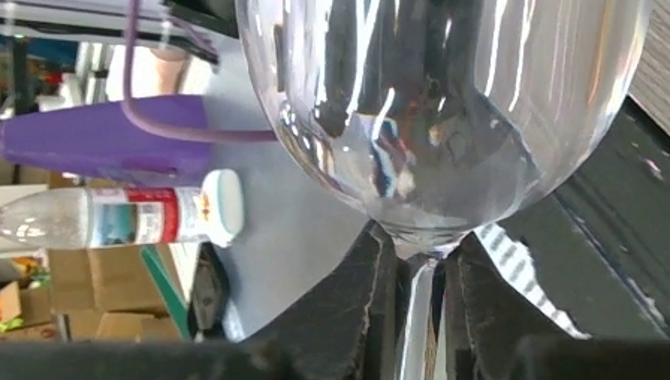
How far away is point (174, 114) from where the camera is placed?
76.0cm

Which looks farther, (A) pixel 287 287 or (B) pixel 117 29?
(B) pixel 117 29

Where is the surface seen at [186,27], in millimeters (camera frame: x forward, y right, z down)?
(747, -162, -182)

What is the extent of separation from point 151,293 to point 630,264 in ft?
8.942

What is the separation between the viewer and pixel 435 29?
0.287 ft

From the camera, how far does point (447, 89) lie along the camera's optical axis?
90 millimetres

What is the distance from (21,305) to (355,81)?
167.56 inches

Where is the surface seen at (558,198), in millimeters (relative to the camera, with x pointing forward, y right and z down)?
(326, 117, 4)

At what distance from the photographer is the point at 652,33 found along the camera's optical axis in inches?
10.83

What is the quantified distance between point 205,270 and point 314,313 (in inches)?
26.75

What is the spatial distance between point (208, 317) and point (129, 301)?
217.4cm

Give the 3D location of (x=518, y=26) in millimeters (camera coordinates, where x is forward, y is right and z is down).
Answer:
(87, 26, -23)

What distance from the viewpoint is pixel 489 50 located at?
88mm

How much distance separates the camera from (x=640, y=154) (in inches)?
11.13

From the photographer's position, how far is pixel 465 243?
0.122 meters

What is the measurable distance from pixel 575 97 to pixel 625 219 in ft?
0.733

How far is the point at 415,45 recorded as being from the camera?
89 mm

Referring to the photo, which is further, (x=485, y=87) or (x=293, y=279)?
(x=293, y=279)

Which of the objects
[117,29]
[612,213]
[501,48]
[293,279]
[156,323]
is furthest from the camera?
[156,323]

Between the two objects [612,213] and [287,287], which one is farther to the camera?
[287,287]

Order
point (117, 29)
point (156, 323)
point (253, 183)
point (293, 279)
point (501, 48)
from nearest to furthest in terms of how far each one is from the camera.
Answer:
point (501, 48)
point (293, 279)
point (253, 183)
point (117, 29)
point (156, 323)

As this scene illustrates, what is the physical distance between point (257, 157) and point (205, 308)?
202mm

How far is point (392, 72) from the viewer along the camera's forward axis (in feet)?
0.302
